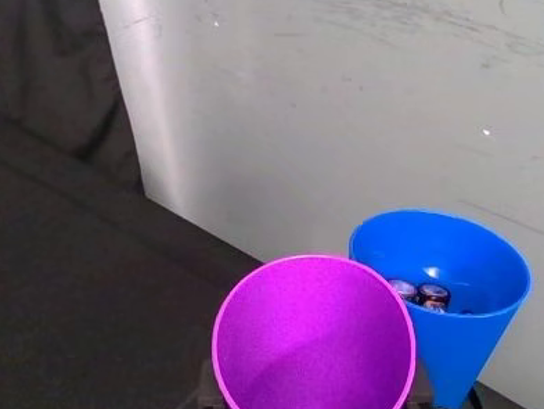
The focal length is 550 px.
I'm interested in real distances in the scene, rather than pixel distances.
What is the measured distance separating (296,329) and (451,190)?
0.501 meters

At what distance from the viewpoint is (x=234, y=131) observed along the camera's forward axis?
0.850 m

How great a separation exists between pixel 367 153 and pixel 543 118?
0.722 ft

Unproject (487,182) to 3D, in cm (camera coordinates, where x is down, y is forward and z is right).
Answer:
(-2.4, 59.2, 23.5)

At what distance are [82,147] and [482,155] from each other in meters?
0.584

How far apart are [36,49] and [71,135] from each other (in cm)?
13.4

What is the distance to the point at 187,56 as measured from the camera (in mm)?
850

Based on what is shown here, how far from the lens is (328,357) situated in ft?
0.580

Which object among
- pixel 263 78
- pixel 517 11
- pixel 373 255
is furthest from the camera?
pixel 263 78

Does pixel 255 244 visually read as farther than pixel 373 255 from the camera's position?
Yes

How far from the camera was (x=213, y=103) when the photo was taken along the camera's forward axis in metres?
0.856

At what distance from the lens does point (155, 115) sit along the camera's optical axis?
3.228 ft

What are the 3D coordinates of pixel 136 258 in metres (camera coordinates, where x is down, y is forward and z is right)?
(0.046, 0.464, -0.115)

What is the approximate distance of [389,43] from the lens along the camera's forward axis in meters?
0.600

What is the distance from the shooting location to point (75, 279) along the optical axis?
443 millimetres

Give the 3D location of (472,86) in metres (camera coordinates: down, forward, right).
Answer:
(-0.121, 0.557, 0.206)

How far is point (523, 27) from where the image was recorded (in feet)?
1.634

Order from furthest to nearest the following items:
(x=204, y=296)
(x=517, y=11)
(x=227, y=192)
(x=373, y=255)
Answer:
(x=227, y=192) > (x=517, y=11) > (x=204, y=296) > (x=373, y=255)

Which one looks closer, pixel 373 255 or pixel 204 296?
pixel 373 255

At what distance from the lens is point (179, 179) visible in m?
1.038

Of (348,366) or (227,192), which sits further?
(227,192)

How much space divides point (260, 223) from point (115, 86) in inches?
12.51

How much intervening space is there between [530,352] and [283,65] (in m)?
0.475
